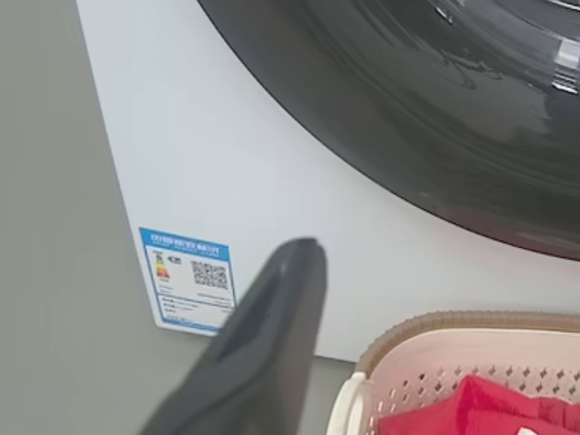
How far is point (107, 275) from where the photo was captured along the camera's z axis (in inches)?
27.18

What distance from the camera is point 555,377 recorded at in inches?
18.80

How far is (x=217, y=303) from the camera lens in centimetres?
58.1

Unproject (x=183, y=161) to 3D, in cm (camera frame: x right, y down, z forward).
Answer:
(-6.5, -3.7, 49.0)

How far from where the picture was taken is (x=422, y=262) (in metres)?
0.48

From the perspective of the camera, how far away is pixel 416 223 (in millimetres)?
460

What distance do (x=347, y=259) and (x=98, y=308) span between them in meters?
0.26

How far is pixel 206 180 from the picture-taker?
495 millimetres

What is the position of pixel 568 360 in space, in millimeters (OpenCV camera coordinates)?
(185, 98, 469)

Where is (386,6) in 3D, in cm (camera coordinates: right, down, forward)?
(4.7, -10.5, 35.5)

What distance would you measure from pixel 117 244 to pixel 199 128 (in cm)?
27.6

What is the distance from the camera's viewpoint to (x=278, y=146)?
1.490 feet

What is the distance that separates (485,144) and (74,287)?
43.1 centimetres

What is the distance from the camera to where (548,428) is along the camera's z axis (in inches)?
16.84

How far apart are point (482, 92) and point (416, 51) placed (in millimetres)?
41

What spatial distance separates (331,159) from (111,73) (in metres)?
0.14

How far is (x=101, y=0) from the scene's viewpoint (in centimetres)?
42.7
